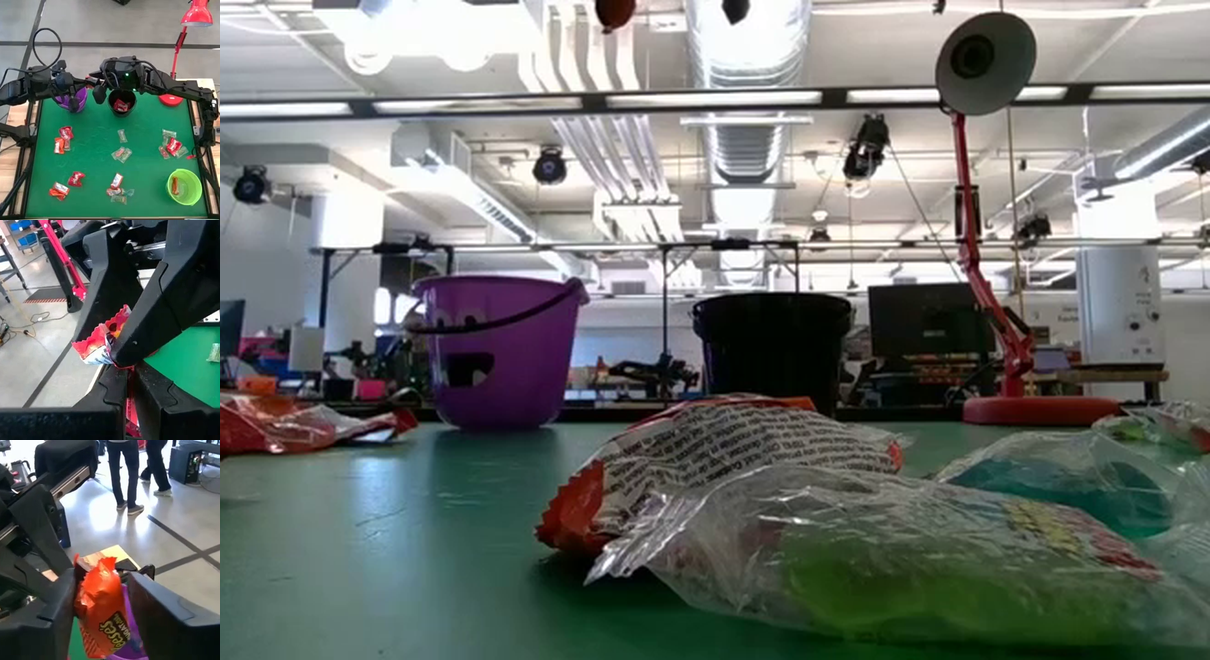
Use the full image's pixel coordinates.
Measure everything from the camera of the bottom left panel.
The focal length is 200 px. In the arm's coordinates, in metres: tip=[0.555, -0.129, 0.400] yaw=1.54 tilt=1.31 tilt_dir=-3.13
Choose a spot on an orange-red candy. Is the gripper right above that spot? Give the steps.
Orange-red candy: at (101, 608)
Spot straight below the gripper: (107, 582)
Gap right in the image ~ -0.003 m
Gap up in the image ~ -0.018 m
Image right, in the arm's axes = (cos(yaw), sin(yaw)) = (cos(1.54), sin(1.54)) = (0.031, 1.000)
Image up, in the arm's axes = (-sin(yaw), cos(yaw)) = (-1.000, 0.031)
Move = gap right * image right + gap up * image up = -0.003 * (0.031, 1.000) + (-0.018) * (-1.000, 0.031) = (0.018, -0.004) m
Target = tip + move = (0.555, -0.129) + (0.018, -0.004) = (0.573, -0.133) m
Length of the move = sqrt(0.018**2 + (-0.004)**2) = 0.018 m
Lined up (within 0.02 m)? 0.018 < 0.02, so yes
